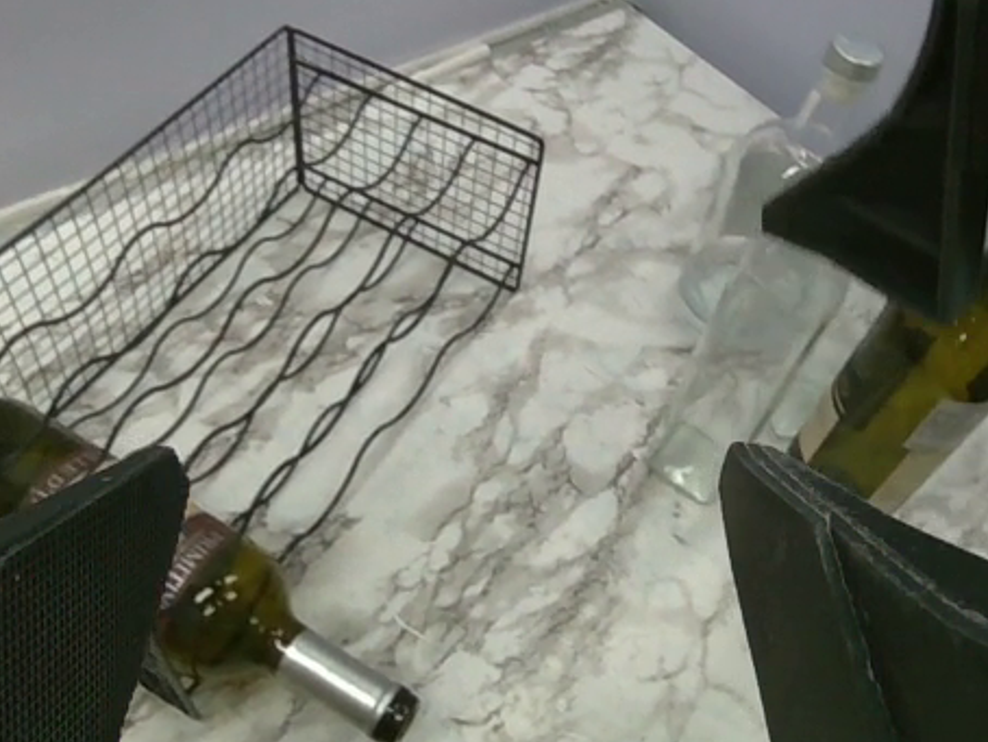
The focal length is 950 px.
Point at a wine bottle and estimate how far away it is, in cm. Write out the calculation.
Location: (925, 377)
Edges: (861, 344), (974, 426)
Apparent size = √((974 − 861)² + (426 − 344)²) = 140 px
Real size ≈ 6.8 cm
Depth = focal length × real size / apparent size = 950 × 6.8 / 140 = 46.1 cm
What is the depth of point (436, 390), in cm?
64.4
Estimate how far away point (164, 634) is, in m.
0.449
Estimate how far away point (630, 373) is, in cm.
67.5
